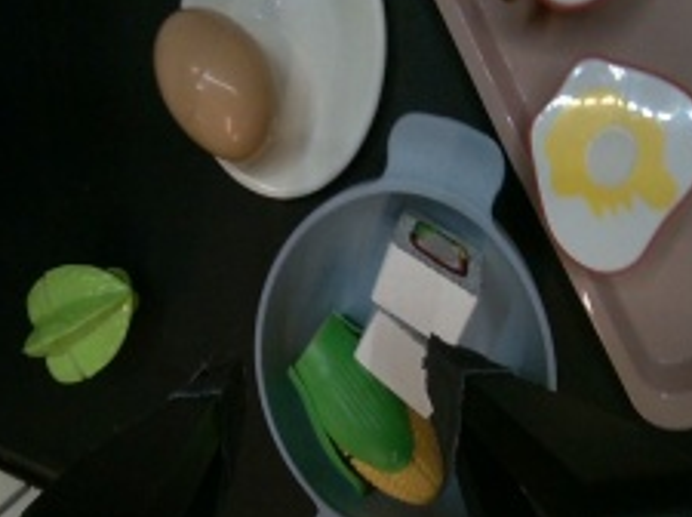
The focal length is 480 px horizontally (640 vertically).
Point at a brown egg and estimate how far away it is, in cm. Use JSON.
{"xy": [213, 81], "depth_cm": 21.2}
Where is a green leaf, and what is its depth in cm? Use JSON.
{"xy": [72, 315], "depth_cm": 29.5}
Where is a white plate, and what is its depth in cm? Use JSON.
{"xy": [327, 44], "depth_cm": 22.7}
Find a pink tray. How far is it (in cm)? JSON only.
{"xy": [641, 306], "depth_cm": 21.1}
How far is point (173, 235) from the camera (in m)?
0.296
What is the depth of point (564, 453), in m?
0.082
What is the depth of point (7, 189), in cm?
33.6
